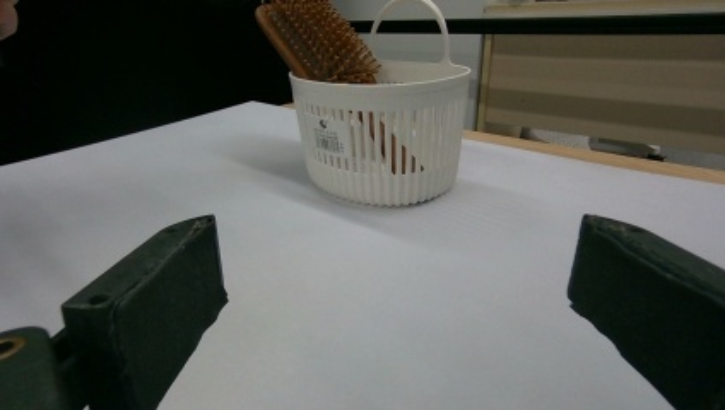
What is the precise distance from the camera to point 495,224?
283 millimetres

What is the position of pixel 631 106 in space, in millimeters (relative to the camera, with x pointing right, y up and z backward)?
(867, 314, -1184)

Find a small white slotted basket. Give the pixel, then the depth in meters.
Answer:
(385, 146), 0.285 meters

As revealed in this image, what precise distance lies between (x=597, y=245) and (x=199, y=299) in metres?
0.088

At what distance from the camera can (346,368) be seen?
0.579 feet

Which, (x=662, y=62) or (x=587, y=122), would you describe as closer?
(x=662, y=62)

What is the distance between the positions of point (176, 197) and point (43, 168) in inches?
8.66

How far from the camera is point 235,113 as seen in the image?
2.042 ft

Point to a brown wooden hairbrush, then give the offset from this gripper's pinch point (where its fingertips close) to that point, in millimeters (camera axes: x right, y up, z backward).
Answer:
(317,40), offset (-48, 152, -215)

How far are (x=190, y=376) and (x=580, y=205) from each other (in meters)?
0.299

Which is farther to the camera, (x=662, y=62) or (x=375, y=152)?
(x=662, y=62)

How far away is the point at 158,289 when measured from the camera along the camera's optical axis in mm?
64

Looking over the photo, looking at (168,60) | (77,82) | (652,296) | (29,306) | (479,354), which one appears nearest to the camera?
(652,296)

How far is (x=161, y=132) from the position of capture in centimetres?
54.1

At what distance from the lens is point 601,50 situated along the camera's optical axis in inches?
45.72

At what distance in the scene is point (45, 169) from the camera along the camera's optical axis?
0.426 meters

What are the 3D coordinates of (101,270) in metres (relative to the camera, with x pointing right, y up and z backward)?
(-0.176, -0.045, -0.250)

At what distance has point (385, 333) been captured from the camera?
194mm

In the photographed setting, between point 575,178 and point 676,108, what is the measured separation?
1109 mm
